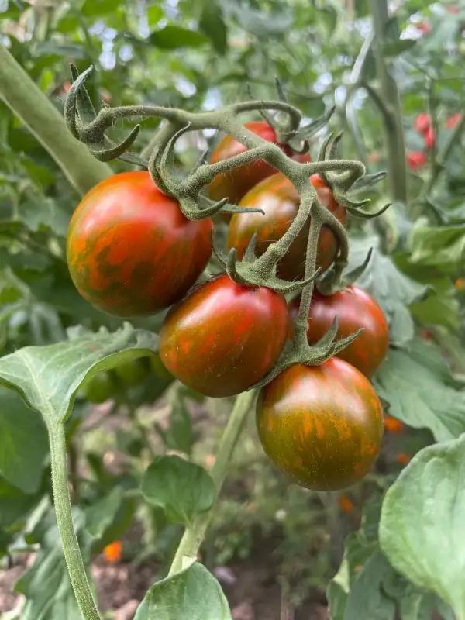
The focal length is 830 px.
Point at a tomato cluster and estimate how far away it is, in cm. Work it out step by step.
Position in the image: (235, 315)
Edge pixels: (105, 181), (377, 451)
Span in pixels = √((377 - 105)² + (451 - 181)²) = 383 px
Physical span ≈ 12.0 cm
Distance from the camera = focal length · physical span / span in pixels = 830 · 12.0 / 383 = 26.0 cm
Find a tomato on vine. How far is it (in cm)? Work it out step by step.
Position in the image: (135, 246)
Edge pixels: (79, 204), (189, 287)
Span in pixels = √((189 - 79)² + (287 - 204)²) = 138 px
Physical span ≈ 4.3 cm
Distance from the camera = focal length · physical span / span in pixels = 830 · 4.3 / 138 = 25.9 cm
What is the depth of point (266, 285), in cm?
25.8
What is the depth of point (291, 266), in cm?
28.0
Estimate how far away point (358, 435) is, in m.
0.259
